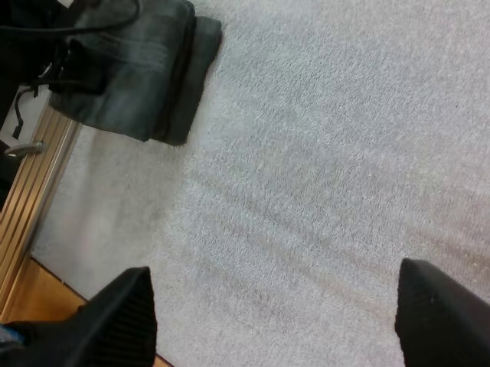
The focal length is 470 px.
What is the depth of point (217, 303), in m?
0.47
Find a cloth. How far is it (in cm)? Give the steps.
Pixel: (207, 42)
Edge pixels: (168, 143), (213, 19)
Size in the image = √((213 − 168)² + (143 − 19)²) = 132 px
Real size ≈ 14.9 cm
Depth = focal length × real size / size in the image = 470 × 14.9 / 132 = 53.1 cm
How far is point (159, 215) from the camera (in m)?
0.54
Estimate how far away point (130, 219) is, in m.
0.56
